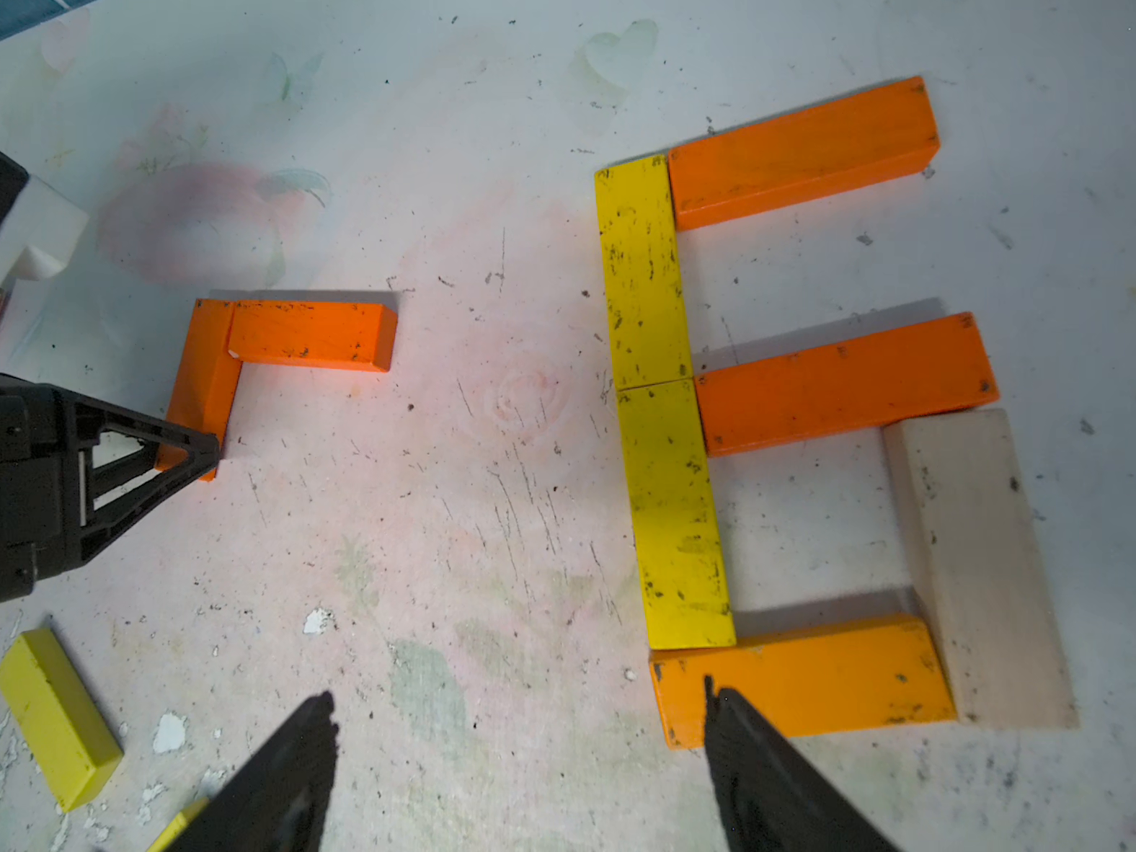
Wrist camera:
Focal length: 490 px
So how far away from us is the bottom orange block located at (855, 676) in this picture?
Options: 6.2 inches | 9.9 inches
6.2 inches
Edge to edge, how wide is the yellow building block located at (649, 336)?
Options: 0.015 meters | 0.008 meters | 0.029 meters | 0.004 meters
0.029 meters
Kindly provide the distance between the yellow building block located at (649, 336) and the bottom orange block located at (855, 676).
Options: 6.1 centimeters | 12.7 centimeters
12.7 centimeters
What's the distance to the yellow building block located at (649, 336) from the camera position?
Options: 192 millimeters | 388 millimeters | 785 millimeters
192 millimeters
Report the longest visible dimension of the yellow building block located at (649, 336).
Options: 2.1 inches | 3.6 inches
3.6 inches
